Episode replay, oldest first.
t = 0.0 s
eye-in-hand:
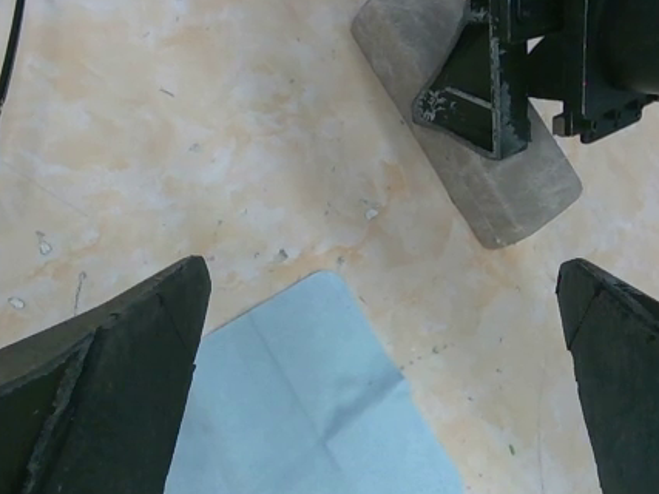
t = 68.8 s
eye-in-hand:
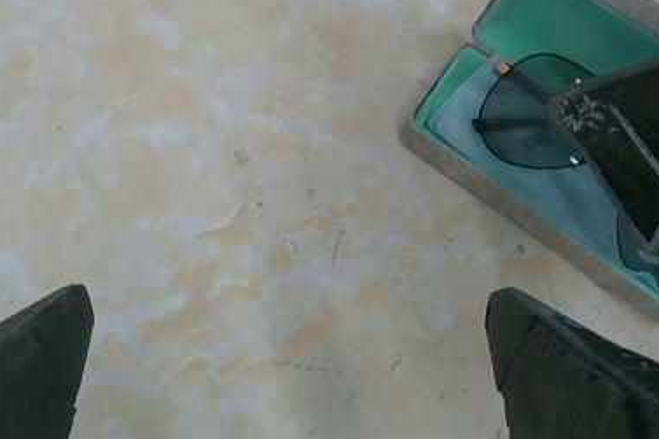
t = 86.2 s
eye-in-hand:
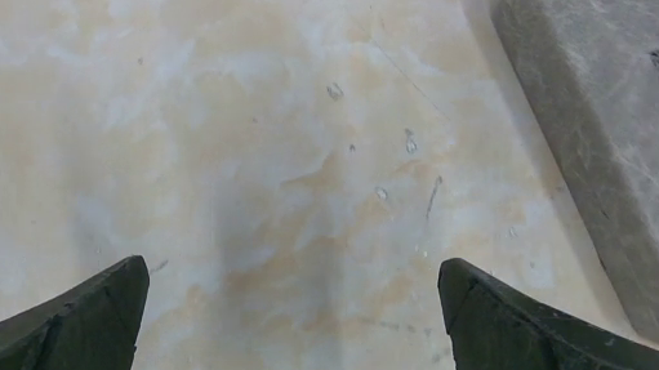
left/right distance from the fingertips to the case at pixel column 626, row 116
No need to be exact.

right: 0.12 m

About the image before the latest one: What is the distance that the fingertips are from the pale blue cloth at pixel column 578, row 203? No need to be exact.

0.22 m

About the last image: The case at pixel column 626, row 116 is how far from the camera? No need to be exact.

0.18 m

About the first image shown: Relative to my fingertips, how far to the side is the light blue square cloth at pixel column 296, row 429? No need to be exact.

left: 0.04 m

